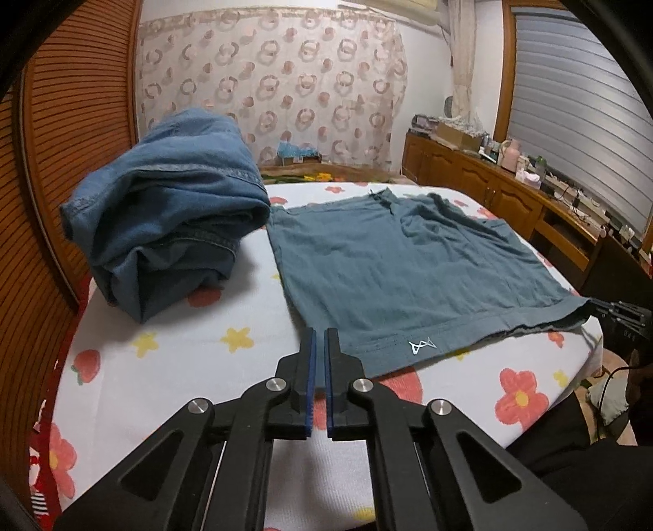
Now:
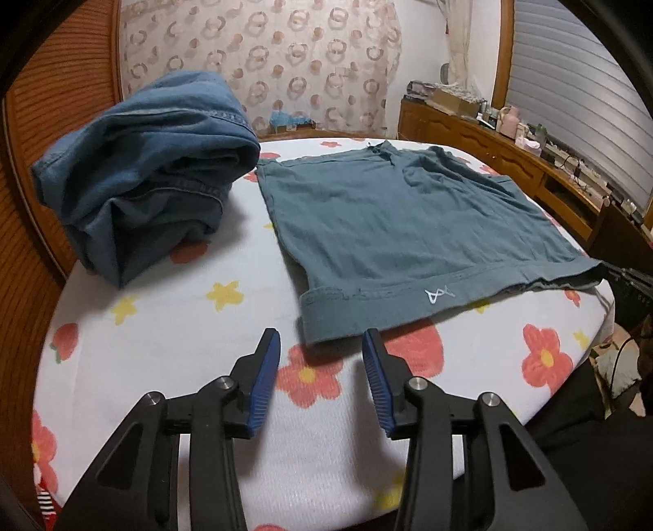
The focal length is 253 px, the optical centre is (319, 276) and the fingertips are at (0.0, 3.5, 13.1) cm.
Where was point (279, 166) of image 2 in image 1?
[287, 214]
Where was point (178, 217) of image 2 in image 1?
[196, 264]
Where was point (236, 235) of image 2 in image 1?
[247, 284]
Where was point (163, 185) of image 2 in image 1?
[182, 235]
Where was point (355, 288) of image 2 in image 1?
[348, 343]
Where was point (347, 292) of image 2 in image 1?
[341, 344]
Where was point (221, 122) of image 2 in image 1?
[236, 182]
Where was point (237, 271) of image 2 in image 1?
[248, 318]
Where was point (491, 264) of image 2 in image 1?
[475, 314]
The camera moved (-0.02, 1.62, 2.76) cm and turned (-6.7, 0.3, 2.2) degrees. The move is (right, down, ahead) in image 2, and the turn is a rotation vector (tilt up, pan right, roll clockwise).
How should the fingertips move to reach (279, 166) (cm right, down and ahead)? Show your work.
Match in image 1: (287, 214)
Lens distortion: too large to triangulate
Depth ≈ 26.5 cm
Right of the camera ≈ -4.5 cm
Down from the camera ≈ -12.5 cm
From the fingertips = (right, down, depth) - fingertips = (-4.5, -12.5, 26.5) - (0.0, 3.5, 13.1) = (-4.5, -16.0, 13.4) cm
Between the fingers? no
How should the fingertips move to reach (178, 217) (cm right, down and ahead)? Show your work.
Match in image 1: (196, 264)
Lens distortion: too large to triangulate
Depth ≈ 16.2 cm
Right of the camera ≈ -10.3 cm
Down from the camera ≈ -4.4 cm
From the fingertips = (right, down, depth) - fingertips = (-10.3, -4.4, 16.2) - (0.0, 3.5, 13.1) = (-10.3, -7.9, 3.1) cm
Between the fingers? no
